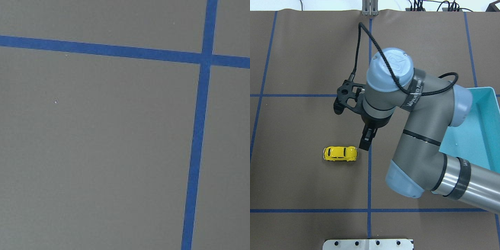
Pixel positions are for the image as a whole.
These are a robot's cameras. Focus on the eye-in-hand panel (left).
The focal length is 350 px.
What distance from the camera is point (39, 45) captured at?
0.339 m

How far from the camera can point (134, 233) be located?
0.340 metres

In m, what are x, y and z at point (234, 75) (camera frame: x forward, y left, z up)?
(0.334, -0.103, 0.047)

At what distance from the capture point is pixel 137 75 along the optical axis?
33.7 cm

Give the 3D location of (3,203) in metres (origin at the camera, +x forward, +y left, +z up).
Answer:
(0.343, 0.118, -0.076)

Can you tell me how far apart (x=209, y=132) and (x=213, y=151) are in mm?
19

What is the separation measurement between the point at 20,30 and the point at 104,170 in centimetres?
15.4

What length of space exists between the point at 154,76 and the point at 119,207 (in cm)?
13.1

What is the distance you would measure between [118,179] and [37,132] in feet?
0.294

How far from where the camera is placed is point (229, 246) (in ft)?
1.110

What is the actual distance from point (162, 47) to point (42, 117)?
0.131 m

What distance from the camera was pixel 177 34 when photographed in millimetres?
335

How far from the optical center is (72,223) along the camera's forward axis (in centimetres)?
34.1

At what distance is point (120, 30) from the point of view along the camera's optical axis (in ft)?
1.104

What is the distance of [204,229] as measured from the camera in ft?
1.111

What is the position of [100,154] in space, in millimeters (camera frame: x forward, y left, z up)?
(339, 24, -28)

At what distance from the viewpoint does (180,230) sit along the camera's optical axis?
33.9cm

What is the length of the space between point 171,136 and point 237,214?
0.328 ft
